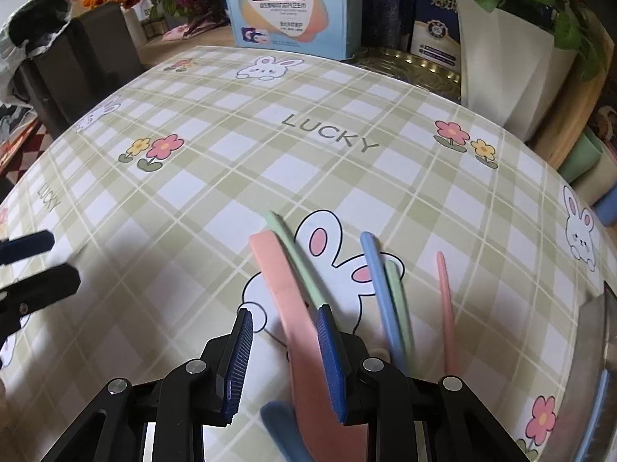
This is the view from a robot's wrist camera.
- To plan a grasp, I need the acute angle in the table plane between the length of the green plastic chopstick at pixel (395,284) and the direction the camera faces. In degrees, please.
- 10 deg
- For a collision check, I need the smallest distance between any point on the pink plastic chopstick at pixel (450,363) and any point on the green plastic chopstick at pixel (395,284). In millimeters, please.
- 20 mm
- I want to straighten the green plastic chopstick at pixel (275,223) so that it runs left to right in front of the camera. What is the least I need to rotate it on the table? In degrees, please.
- 61 deg
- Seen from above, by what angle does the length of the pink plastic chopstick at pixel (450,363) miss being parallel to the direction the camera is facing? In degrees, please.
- 3 deg
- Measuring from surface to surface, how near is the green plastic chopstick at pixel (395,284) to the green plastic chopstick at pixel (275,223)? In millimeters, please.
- 40 mm
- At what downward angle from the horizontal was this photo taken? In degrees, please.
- 57 deg
